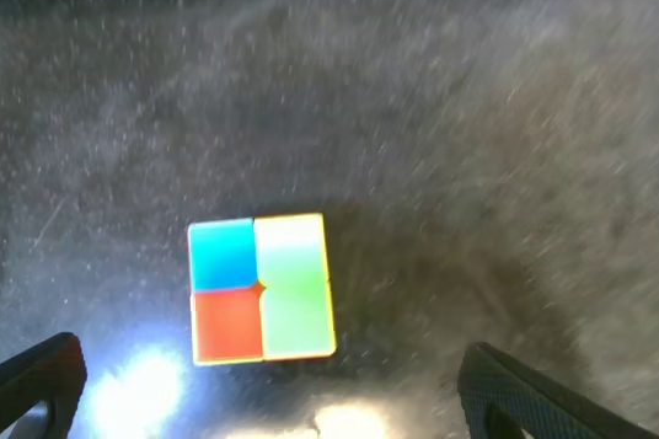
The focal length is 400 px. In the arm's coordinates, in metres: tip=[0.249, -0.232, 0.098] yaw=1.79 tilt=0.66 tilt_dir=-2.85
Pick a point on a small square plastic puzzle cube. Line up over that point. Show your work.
Small square plastic puzzle cube: pixel (258, 268)
Where the gripper would land: (280, 328)
Error right in the image ≈ -0.009 m
Error up in the image ≈ 0.021 m
Image right, in the arm's axes = (cos(yaw), sin(yaw)) = (cos(1.79), sin(1.79)) = (-0.217, 0.976)
Image up, in the arm's axes = (-sin(yaw), cos(yaw)) = (-0.976, -0.217)
Move = error right × image right + error up × image up = -0.009 × (-0.217, 0.976) + 0.021 × (-0.976, -0.217) = (-0.019, -0.013) m
Target = tip + move = (0.249, -0.232) + (-0.019, -0.013) = (0.230, -0.245) m
Length of the move = √((-0.019)² + (-0.013)²) = 0.023 m
Lined up before moving (within 0.02 m)? 0.023 ≥ 0.02, so no
